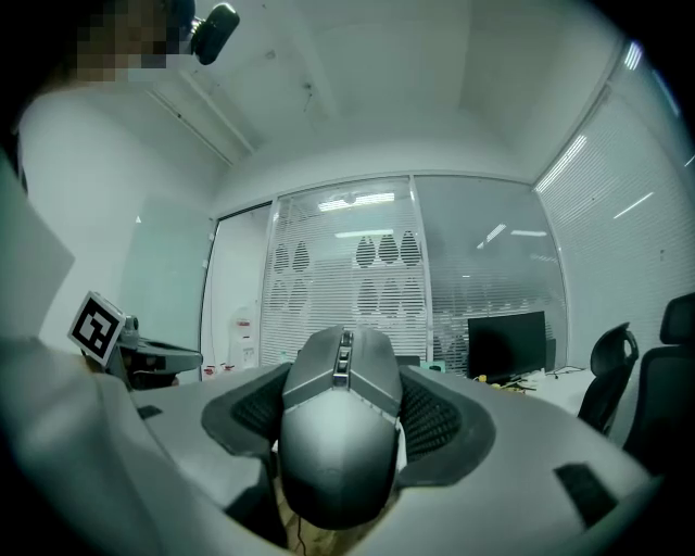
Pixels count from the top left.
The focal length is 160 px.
1. Checking: how far is the surface at (361,270) from the surface at (453,351)?
a: 56.5 cm
b: 27.4 cm
c: 81.2 cm
d: 39.4 cm
c: 81.2 cm
2. Is the surface at (401,308) set back farther from the camera than the surface at (298,240)?
a: No
b: Yes
a: No
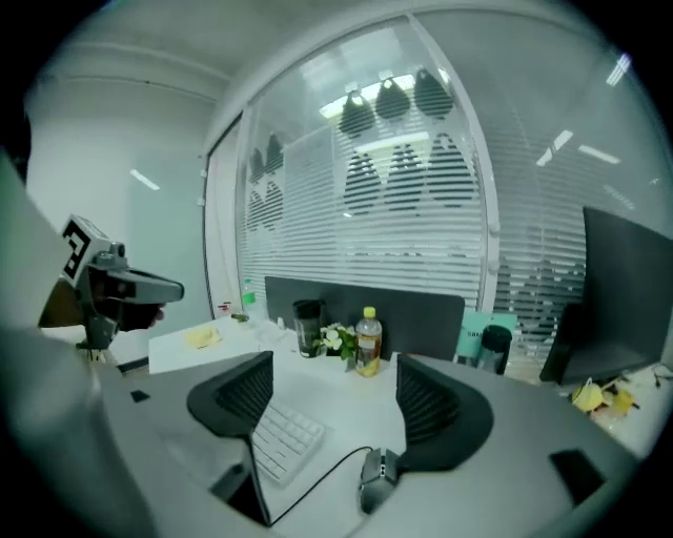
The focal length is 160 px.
3. Checking: how far is the teal card @ (474,334) from the surface at (423,327)?
a: 8.5 cm
b: 14.1 cm
b: 14.1 cm
4. Is the surface at (423,327) set back farther from the camera than the surface at (201,209)?
a: No
b: Yes
a: No
